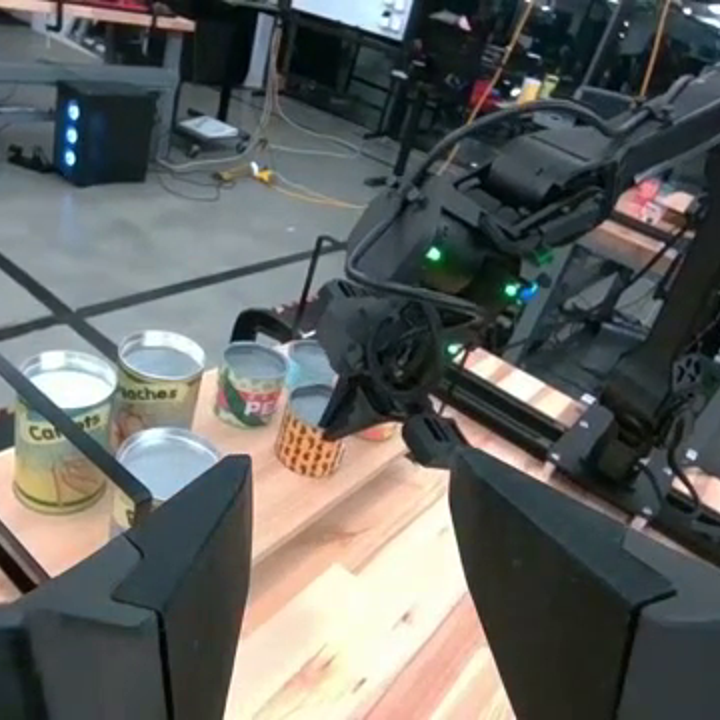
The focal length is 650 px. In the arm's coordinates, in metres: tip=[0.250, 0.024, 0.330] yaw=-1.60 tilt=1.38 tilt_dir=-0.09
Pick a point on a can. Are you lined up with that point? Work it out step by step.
Can: pixel (59, 481)
Going straight down, the gripper lands: below the image
Offset right in the image ≈ -0.105 m
Offset up in the image ≈ 0.268 m
Image right, in the arm's axes = (cos(yaw), sin(yaw)) = (cos(-1.60), sin(-1.60)) = (-0.029, -1.000)
Image up, in the arm's axes = (-sin(yaw), cos(yaw)) = (1.000, -0.029)
Move = offset right · image right + offset up · image up = -0.105 · (-0.029, -1.000) + 0.268 · (1.000, -0.029) = (0.271, 0.097) m
Goal = tip + move = (0.250, 0.024) + (0.271, 0.097) = (0.521, 0.121) m
Distance to move = √(0.271² + 0.097²) = 0.288 m
Lined up (within 0.02 m)? 0.288 ≥ 0.02, so no
